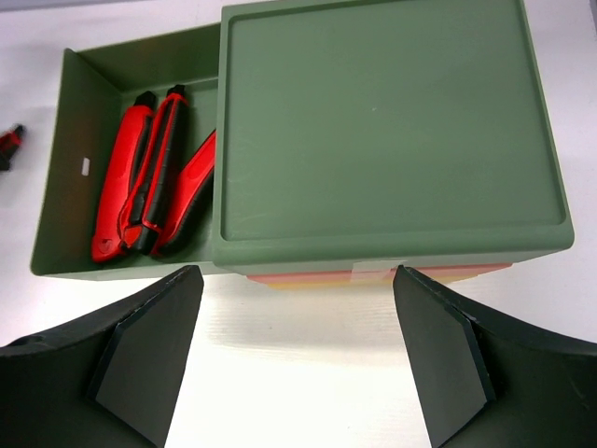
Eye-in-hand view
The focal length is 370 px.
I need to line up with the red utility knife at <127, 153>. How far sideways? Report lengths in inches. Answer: 5.6 inches to the left.
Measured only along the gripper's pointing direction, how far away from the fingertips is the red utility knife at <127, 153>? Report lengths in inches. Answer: 6.4 inches.
